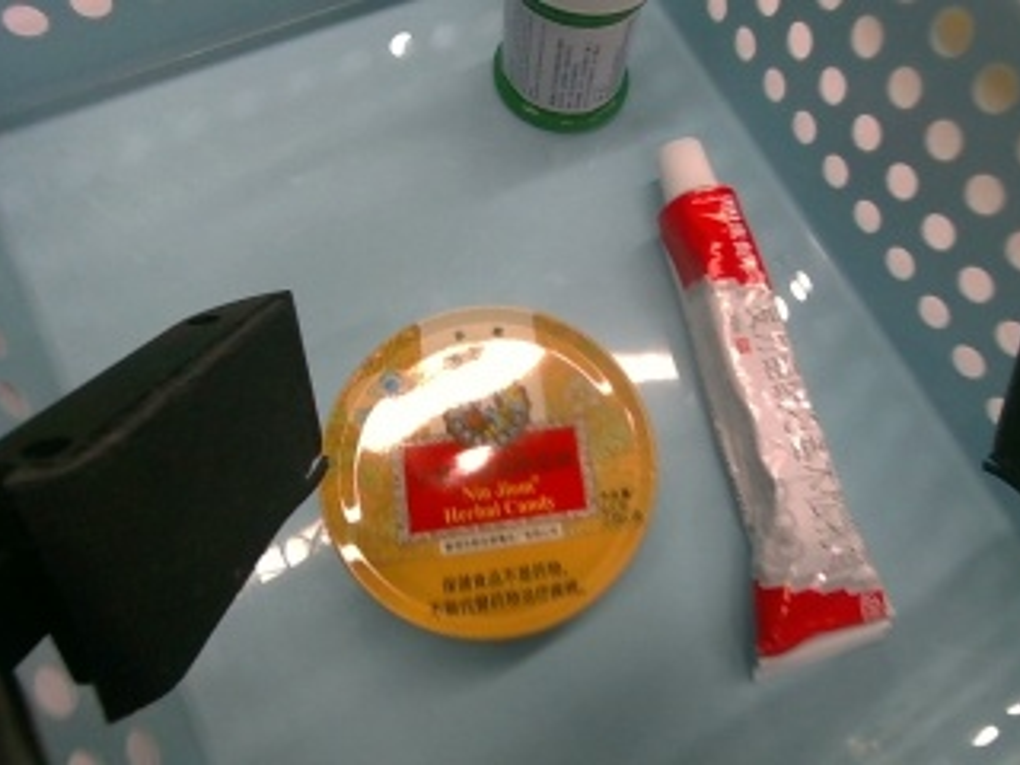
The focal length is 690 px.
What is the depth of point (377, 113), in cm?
19.2
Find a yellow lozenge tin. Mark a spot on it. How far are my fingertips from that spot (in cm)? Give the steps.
Where the fingertips would meet: pixel (639, 352), depth ≈ 10.8 cm
Yellow lozenge tin: pixel (486, 473), depth ≈ 14.3 cm
Forward = object depth − fingertip depth = 14.3 − 10.8 = 3.5 cm
Right of the fingertips ≈ -3.0 cm
Down from the fingertips ≈ 2.3 cm
Total distance = √(forward² + right² + down²) = √(3.5² + (-3.0)² + 2.3²) = 5.2 cm
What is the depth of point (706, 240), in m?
0.17
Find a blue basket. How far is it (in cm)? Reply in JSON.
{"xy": [954, 205], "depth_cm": 15.2}
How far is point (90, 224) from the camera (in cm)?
17.2
